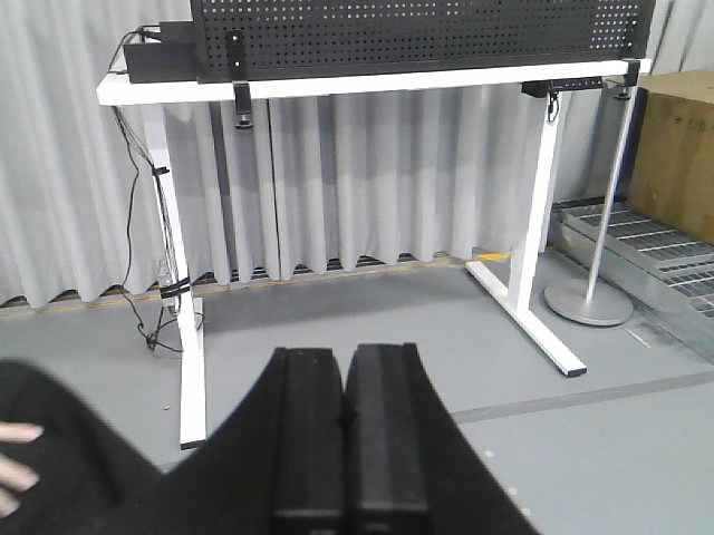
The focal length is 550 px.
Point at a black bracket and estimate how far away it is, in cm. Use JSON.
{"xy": [234, 38], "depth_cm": 102.0}
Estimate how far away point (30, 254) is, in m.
1.774
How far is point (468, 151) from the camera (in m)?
1.983
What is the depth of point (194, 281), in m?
1.988
